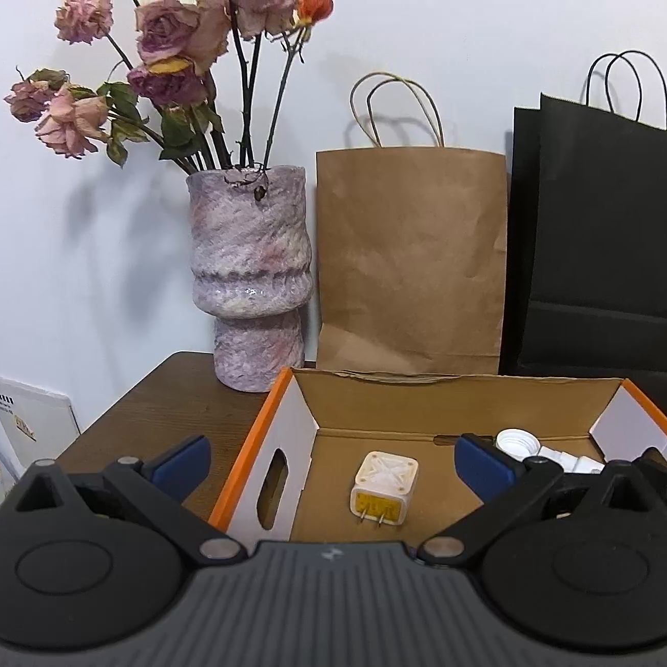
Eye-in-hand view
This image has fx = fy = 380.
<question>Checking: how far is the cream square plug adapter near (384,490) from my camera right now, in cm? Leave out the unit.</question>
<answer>24.8</answer>
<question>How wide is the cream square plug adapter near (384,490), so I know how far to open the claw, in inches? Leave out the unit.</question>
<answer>1.6</answer>
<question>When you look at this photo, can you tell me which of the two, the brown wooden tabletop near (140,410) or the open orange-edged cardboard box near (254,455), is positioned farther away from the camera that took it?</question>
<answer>brown wooden tabletop</answer>
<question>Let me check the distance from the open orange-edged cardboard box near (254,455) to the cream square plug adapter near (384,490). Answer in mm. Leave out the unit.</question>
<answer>92</answer>
